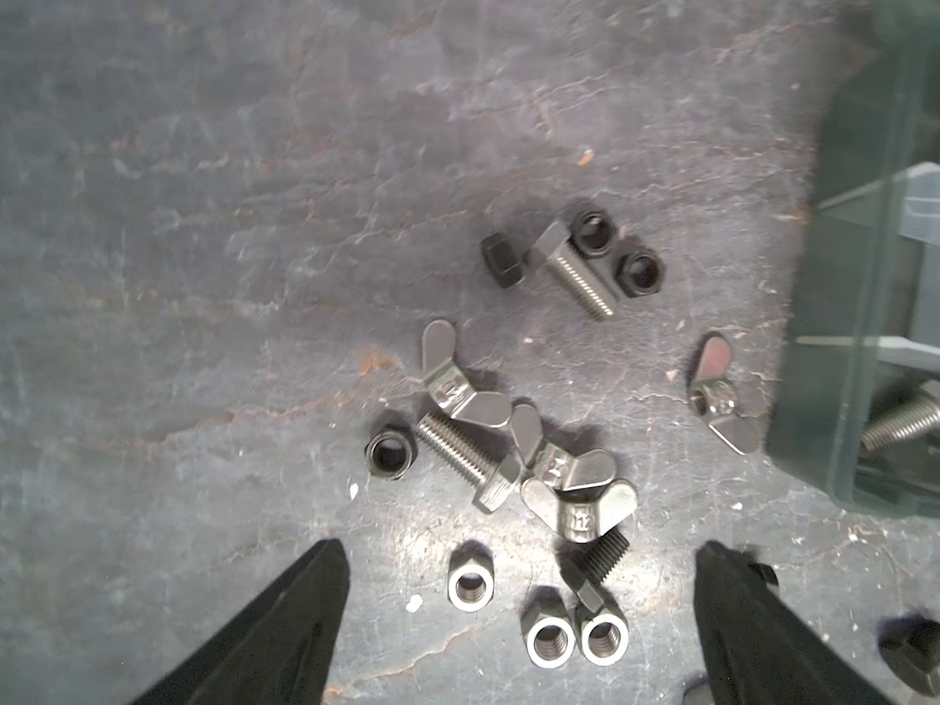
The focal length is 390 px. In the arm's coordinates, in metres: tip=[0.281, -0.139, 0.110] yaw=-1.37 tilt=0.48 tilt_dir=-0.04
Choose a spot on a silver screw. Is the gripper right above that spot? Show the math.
Silver screw: pixel (553, 251)
Where the gripper would land: (488, 460)
Offset right in the picture ≈ 0.028 m
Offset up in the picture ≈ 0.088 m
Picture right, in the arm's axes = (cos(yaw), sin(yaw)) = (cos(-1.37), sin(-1.37)) = (0.199, -0.980)
Picture up, in the arm's axes = (-sin(yaw), cos(yaw)) = (0.980, 0.199)
Move = offset right × picture right + offset up × picture up = 0.028 × (0.199, -0.980) + 0.088 × (0.980, 0.199) = (0.092, -0.010) m
Target = tip + move = (0.281, -0.139) + (0.092, -0.010) = (0.373, -0.149) m
Distance to move = √(0.092² + (-0.010)²) = 0.093 m
Lined up (within 0.02 m)? 0.093 ≥ 0.02, so no
